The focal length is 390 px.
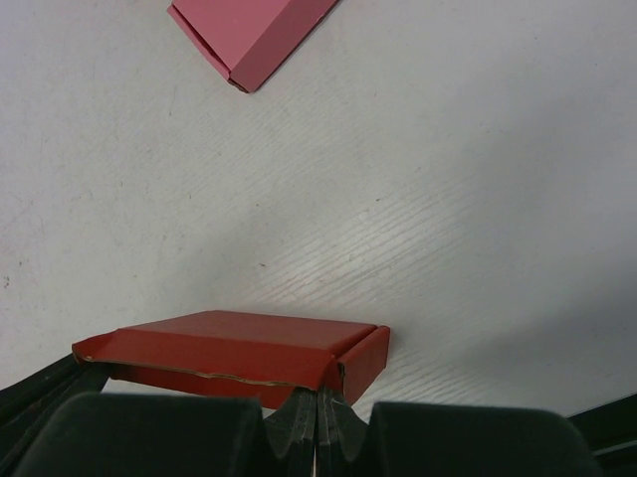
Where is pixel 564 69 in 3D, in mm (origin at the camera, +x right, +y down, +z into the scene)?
(122, -83, 190)

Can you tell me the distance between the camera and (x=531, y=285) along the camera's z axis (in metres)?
0.193

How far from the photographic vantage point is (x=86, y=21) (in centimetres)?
31.9

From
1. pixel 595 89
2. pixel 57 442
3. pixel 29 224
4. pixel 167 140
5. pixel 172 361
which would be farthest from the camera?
pixel 29 224

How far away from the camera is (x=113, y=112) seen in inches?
11.93

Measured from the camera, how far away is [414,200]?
216mm

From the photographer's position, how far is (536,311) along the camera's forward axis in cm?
19.1

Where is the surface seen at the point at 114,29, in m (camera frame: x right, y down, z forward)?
(-0.159, -0.165, 0.306)

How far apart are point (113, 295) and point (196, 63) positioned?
7.22 inches

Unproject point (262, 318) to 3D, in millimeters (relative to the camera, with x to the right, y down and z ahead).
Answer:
(-32, 48, 229)

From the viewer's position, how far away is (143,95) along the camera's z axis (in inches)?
11.49

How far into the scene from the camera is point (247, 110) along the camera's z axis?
25.7 centimetres

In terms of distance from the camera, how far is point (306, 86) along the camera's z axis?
24.2 cm

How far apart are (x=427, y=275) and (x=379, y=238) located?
33 millimetres

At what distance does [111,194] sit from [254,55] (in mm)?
158

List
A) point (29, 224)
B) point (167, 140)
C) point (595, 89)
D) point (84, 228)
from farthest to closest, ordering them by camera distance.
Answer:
point (29, 224) → point (84, 228) → point (167, 140) → point (595, 89)

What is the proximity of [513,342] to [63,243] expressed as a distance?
1.102ft

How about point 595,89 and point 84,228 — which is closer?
point 595,89

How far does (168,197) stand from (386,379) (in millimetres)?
191

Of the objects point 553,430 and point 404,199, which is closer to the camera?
point 553,430

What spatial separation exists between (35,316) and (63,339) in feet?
0.127

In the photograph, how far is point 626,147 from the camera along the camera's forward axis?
18.0 centimetres

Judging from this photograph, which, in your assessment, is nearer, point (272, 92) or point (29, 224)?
point (272, 92)
